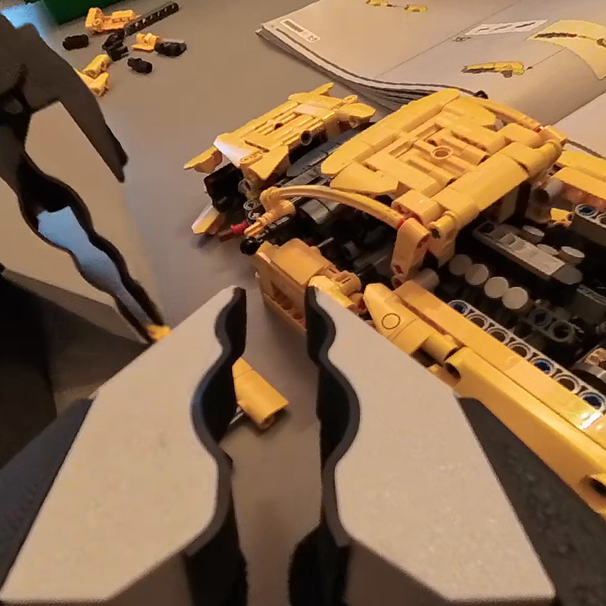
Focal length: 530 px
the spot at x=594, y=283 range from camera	0.20 m
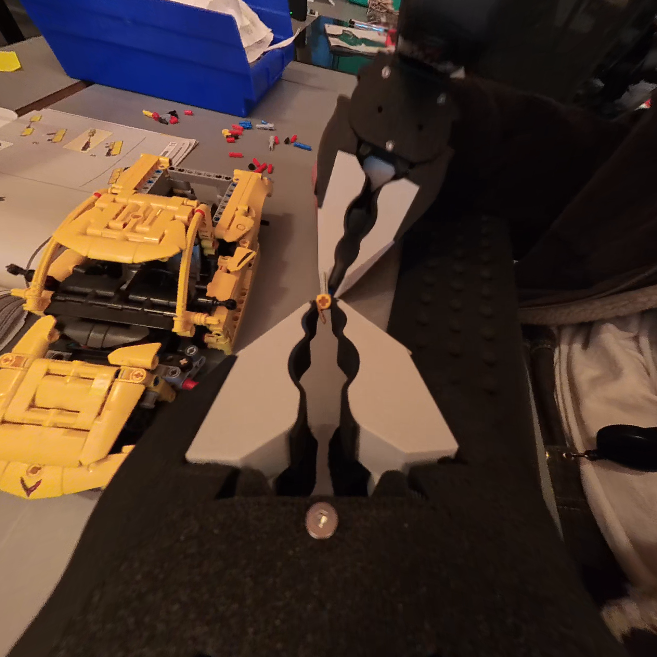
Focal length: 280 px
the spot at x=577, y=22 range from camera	0.73 m
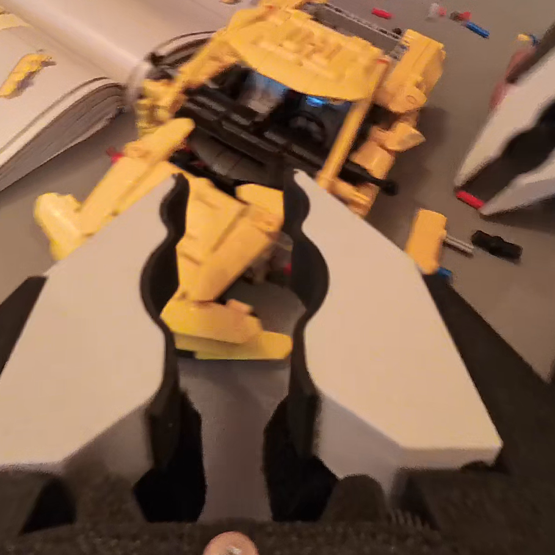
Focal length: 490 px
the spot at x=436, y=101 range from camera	0.35 m
